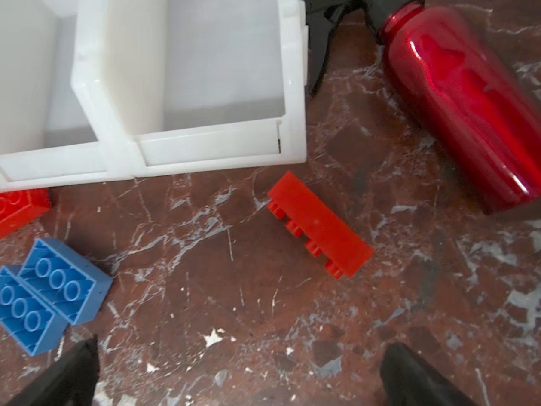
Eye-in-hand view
Input: If a visual-servo error is the red lego at pixel (320, 223)'s pixel position minus the red spray bottle at pixel (473, 103)'s, does the x part of that error point right or left?
Output: Left
Input: In a horizontally flipped copy of this photo, which side would the red lego at pixel (320, 223) be on compared with the red spray bottle at pixel (473, 103), right or left?
Output: Right
